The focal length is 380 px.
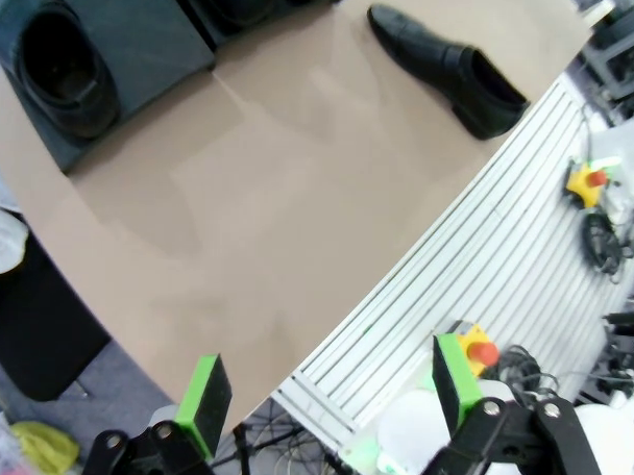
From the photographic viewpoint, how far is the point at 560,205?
0.74 meters

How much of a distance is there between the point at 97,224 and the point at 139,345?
0.489 feet

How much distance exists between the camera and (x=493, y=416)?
0.09 m

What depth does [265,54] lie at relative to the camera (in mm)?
467

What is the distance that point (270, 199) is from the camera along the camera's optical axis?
0.45m

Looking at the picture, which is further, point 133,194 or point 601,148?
point 601,148

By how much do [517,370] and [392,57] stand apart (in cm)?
61.2

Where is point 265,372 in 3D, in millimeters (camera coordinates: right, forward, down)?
(-61, 421, 158)

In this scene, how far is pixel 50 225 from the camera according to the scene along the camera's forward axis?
378mm

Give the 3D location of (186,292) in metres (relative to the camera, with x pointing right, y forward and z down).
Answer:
(-0.149, 0.411, 0.062)

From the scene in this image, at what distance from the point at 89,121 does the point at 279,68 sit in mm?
265

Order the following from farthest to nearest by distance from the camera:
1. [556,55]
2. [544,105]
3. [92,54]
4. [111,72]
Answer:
1. [544,105]
2. [556,55]
3. [111,72]
4. [92,54]

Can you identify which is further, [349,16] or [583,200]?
[583,200]

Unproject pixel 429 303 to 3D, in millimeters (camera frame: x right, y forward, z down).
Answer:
(195, 633, 115)

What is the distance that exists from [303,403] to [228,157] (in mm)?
390

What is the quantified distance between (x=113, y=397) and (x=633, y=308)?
1.71 metres

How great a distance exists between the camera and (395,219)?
48.3cm

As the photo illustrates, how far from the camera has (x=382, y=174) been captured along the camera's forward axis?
1.594ft

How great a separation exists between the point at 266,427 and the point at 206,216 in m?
1.02

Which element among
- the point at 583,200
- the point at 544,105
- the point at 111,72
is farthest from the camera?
the point at 544,105

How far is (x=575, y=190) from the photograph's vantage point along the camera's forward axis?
70.4 cm

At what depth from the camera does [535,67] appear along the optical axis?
0.60 metres

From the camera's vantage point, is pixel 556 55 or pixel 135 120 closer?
pixel 135 120
